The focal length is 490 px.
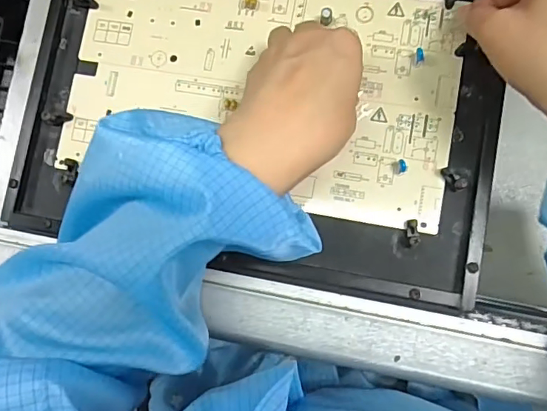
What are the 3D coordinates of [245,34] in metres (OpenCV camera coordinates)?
(-0.022, -0.132, 0.370)

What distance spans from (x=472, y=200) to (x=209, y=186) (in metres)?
0.206

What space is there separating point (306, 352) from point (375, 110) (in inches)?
7.12

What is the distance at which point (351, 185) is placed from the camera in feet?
1.176

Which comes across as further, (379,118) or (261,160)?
(379,118)

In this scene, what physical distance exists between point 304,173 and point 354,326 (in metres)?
0.134

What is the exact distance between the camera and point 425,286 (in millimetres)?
346

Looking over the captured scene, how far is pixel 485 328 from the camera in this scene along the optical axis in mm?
345

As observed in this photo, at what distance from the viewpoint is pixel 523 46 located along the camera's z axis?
0.268 metres

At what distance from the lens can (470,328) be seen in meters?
0.343

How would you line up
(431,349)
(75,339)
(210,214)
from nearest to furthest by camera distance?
(210,214), (75,339), (431,349)

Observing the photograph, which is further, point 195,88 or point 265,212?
point 195,88

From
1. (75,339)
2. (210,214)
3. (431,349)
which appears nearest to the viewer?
(210,214)

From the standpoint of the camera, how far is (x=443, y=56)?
0.359 meters

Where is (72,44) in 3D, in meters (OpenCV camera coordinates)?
(-0.161, -0.129, 0.378)

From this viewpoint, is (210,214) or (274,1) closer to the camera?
(210,214)

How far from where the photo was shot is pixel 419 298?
1.115ft

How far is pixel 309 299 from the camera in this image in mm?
351

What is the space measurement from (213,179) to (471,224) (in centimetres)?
20.2

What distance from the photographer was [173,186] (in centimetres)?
23.5

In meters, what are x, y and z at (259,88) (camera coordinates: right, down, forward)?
(-0.008, -0.066, 0.274)

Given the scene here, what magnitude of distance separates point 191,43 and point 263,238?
0.199 meters

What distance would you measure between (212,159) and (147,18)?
0.200 metres
